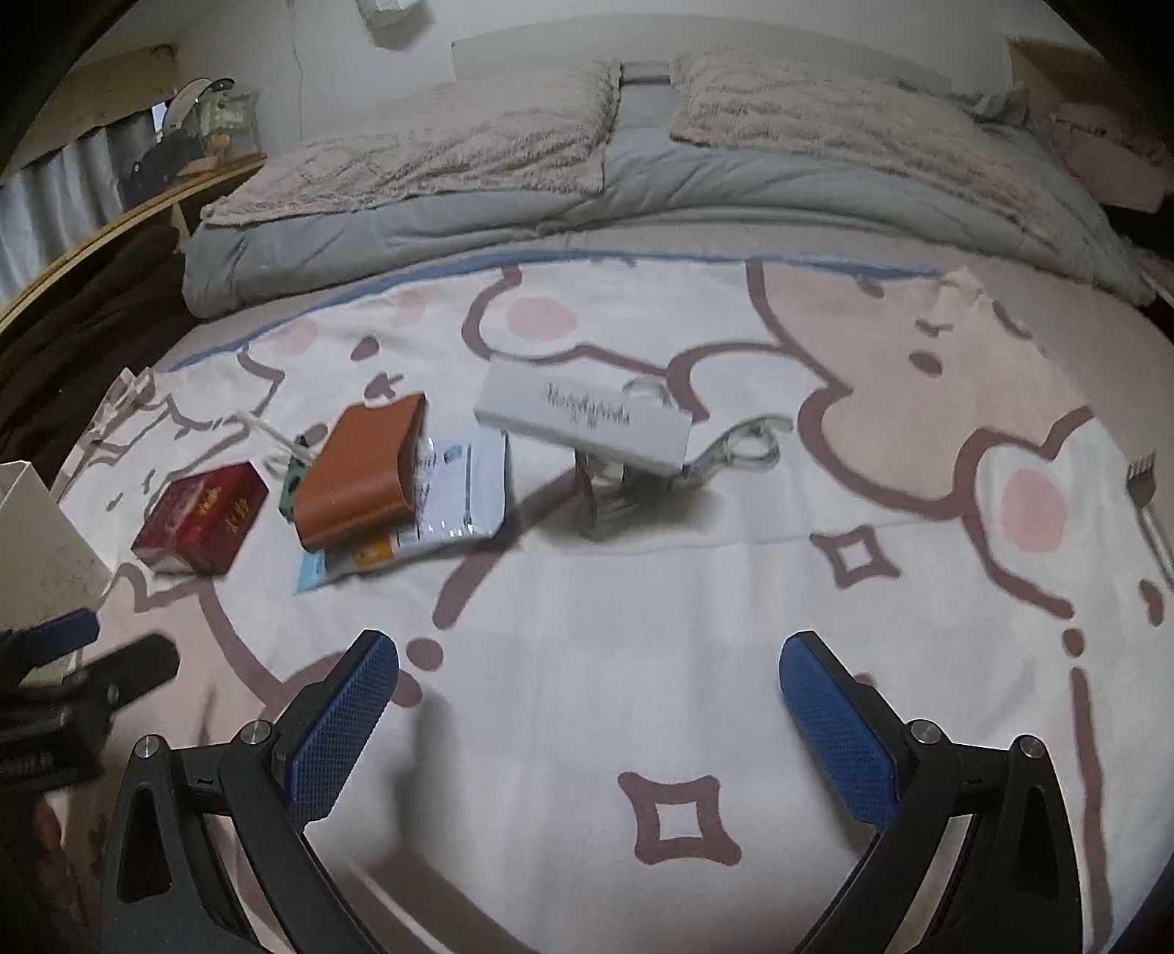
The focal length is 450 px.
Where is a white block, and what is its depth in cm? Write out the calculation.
Pixel: (523, 398)
Opposite edges: (483, 387), (687, 446)
Size in the image = √((687 - 483)² + (446 - 387)²) = 212 px
Physical size ≈ 6.3 cm
Depth = focal length × physical size / size in the image = 450 × 6.3 / 212 = 13.4 cm
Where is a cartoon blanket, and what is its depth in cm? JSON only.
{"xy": [588, 766], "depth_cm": 10.2}
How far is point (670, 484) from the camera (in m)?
0.163
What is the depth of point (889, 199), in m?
0.410
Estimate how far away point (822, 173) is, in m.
0.427
